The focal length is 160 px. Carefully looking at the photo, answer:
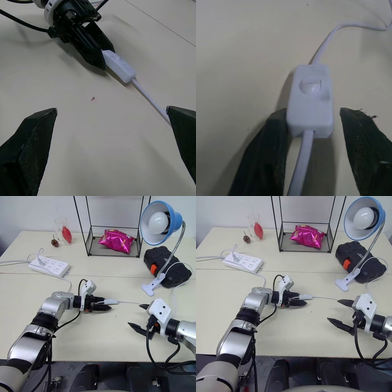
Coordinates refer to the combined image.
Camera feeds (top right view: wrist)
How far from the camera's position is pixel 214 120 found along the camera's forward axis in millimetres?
94

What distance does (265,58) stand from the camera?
0.429 feet

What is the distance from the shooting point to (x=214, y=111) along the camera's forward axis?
0.316 feet

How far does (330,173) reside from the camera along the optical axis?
0.093 m

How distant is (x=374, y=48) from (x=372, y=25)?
0.062 meters

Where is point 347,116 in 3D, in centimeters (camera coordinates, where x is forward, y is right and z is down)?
(8.6, 2.9, 1.0)

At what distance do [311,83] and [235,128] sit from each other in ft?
0.171

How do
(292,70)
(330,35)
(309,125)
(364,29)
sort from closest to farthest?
1. (309,125)
2. (292,70)
3. (330,35)
4. (364,29)

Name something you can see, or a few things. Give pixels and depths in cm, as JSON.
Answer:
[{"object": "switch", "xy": [310, 102], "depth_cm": 9.1}]

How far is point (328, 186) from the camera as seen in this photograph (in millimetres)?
89

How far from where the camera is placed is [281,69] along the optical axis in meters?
0.129

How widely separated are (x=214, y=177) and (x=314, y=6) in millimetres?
212

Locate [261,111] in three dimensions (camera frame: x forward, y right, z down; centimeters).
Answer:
(10.3, -2.1, 0.9)

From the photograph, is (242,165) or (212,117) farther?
(212,117)

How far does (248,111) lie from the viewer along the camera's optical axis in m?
0.102

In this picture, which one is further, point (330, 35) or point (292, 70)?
point (330, 35)

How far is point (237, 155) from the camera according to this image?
0.286ft
